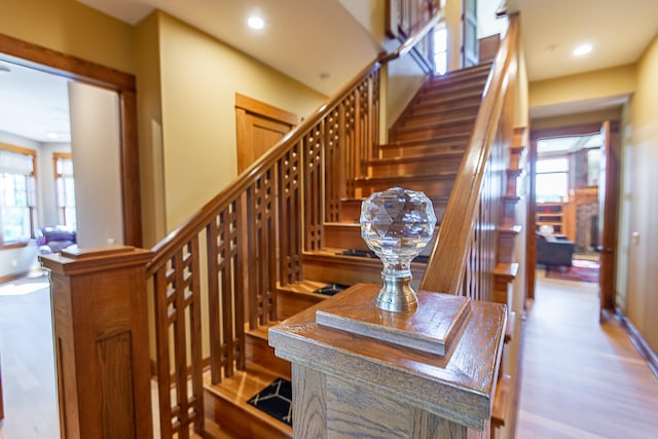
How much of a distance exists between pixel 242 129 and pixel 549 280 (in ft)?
19.8

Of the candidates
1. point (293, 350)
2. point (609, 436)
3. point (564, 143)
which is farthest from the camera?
point (564, 143)

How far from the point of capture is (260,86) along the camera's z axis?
9.53 feet

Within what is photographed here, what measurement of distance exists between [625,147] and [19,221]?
953cm

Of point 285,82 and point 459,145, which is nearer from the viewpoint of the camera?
point 459,145

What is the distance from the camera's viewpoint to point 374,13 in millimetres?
2654

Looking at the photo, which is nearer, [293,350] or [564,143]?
[293,350]

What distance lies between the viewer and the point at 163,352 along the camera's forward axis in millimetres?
1317

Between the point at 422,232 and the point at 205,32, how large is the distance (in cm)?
253

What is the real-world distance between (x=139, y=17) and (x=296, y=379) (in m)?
2.64

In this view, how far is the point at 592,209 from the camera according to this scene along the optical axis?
343 inches

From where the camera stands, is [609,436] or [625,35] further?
[625,35]

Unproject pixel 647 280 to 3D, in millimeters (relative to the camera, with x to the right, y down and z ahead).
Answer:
(2898, 552, 2891)

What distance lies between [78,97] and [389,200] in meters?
3.53

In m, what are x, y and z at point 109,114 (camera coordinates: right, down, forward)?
(-1.78, -0.85, 2.58)

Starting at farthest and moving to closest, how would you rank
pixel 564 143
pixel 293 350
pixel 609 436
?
pixel 564 143, pixel 609 436, pixel 293 350

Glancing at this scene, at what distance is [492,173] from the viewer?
137cm

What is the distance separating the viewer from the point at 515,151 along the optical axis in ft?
7.11

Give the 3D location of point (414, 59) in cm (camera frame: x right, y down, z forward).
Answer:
(98, -184, 364)

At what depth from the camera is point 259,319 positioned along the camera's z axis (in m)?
1.85

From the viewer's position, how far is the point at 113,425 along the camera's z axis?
3.60ft

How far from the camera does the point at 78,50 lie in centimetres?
200

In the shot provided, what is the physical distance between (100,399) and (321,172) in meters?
1.65
